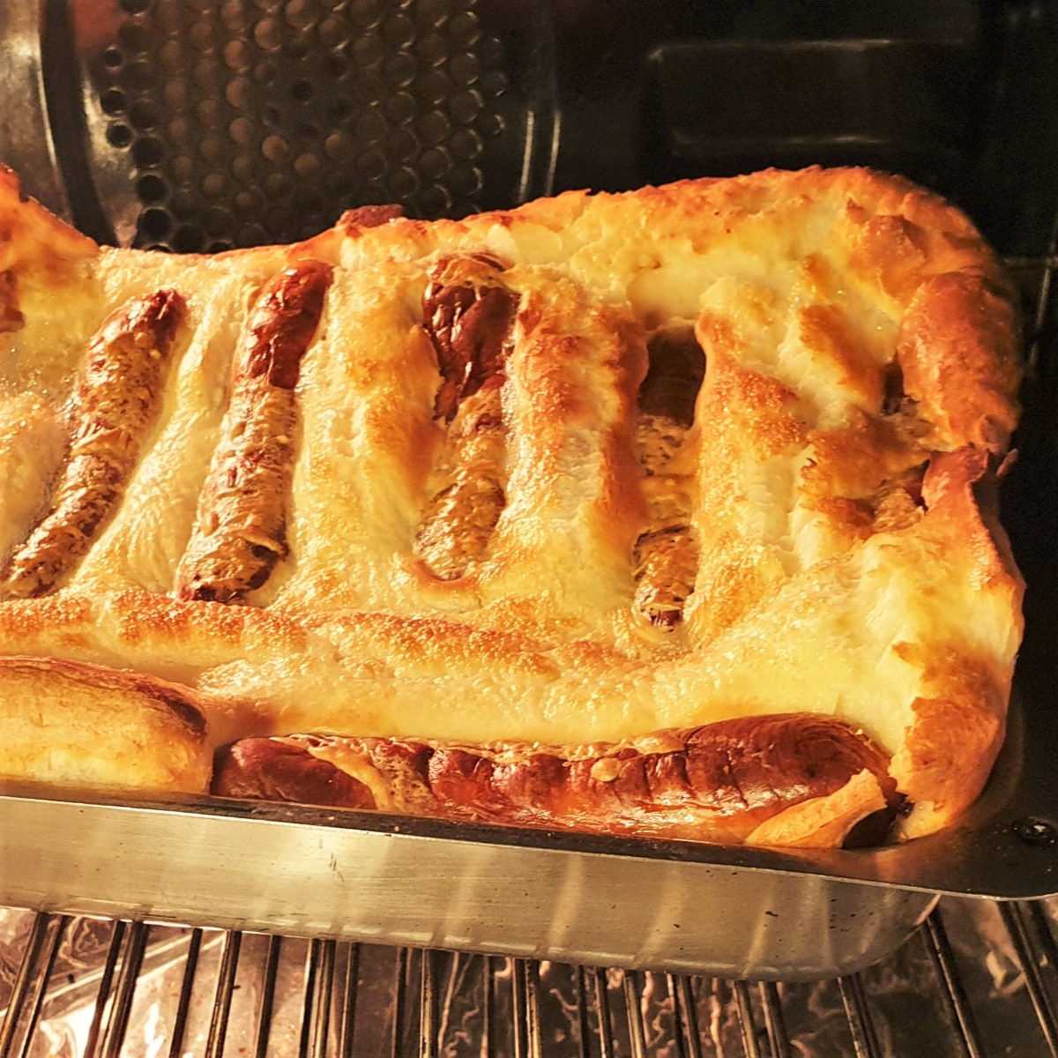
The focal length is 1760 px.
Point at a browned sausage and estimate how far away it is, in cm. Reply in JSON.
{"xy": [572, 777], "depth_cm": 33.1}
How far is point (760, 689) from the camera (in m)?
0.340
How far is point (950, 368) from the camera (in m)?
0.379
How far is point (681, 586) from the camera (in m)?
0.367
